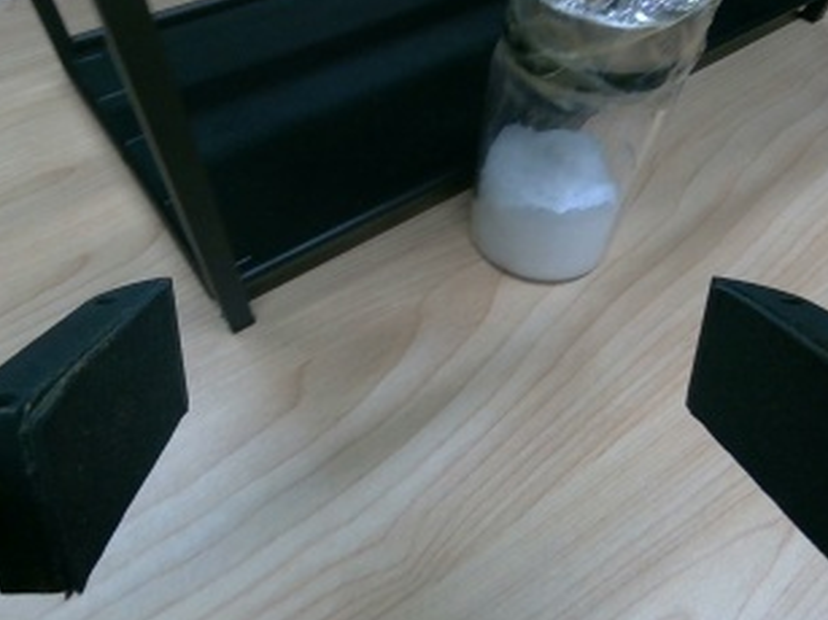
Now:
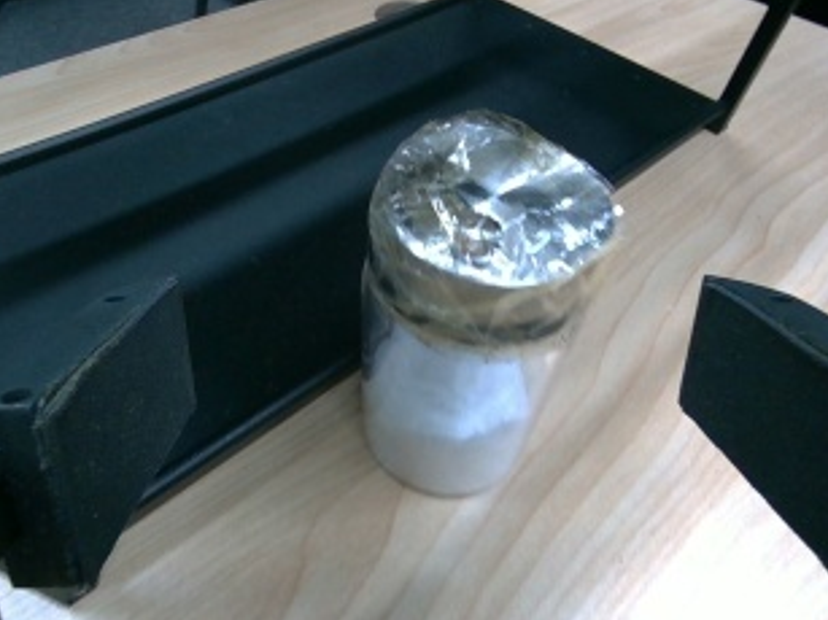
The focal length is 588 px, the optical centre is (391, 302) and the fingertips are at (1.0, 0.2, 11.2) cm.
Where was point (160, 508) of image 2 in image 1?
[303, 273]
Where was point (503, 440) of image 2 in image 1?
[596, 220]
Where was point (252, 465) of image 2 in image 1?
[376, 252]
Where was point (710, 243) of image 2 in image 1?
[795, 113]
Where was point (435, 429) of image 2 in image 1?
[538, 201]
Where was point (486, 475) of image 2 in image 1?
[576, 261]
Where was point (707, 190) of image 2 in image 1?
[797, 69]
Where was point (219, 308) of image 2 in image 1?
[347, 132]
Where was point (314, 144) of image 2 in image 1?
[423, 15]
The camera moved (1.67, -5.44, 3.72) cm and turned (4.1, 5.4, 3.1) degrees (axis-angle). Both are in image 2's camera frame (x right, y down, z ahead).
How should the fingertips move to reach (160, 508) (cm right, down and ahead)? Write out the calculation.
In image 1: (303, 273)
Lens distortion: small
Corrected for the turn = (303, 273) rotated by (-4.1, -5.4, -3.1) degrees = (245, 321)
Shift in y = 321 − 508 = -187 px
Pixels from centre = 321 − 302 = 19 px
Depth = (focal length × move down − pixels from centre × move ahead) ÷ shift = (588 × (-5.44) − 19 × 3.72) ÷ (-187) = (-3198.72 − 70.68) ÷ (-187) = -3269.4 ÷ (-187) = 17.5 cm
Right of the camera = (x − centre x) × depth ÷ focal length = (160 − 391) × 17.5 ÷ 588 = -6.9 cm
Down from the camera = (y − centre y) × depth ÷ focal length = (508 − 302) × 17.5 ÷ 588 = 6.1 cm
Offset = (right, down, depth) − fingertips = (-6.9, 6.1, 17.5) − (1.0, 0.2, 11.2) = (-7.9, 5.9, 6.3) cm
If I closed now, would that point be between the fingertips? no
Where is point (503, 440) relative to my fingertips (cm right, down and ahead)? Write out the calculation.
In image 1: (596, 220)
Lens distortion: small
Corrected for the turn = (596, 220) rotated by (-4.1, -5.4, -3.1) degrees = (531, 255)
Shift in y = 255 − 440 = -185 px
Pixels from centre = 255 − 302 = -47 px
Depth = (focal length × move down − pixels from centre × move ahead) ÷ shift = (588 × (-5.44) − (-47) × 3.72) ÷ (-185) = (-3198.72 − (-174.84)) ÷ (-185) = -3023.88 ÷ (-185) = 16.3 cm
Right of the camera = (x − centre x) × depth ÷ focal length = (503 − 391) × 16.3 ÷ 588 = 3.1 cm
Down from the camera = (y − centre y) × depth ÷ focal length = (440 − 302) × 16.3 ÷ 588 = 3.8 cm
Offset = (right, down, depth) − fingertips = (3.1, 3.8, 16.3) − (1.0, 0.2, 11.2) = (2.1, 3.6, 5.1) cm
If I closed now, would that point be between the fingertips? no
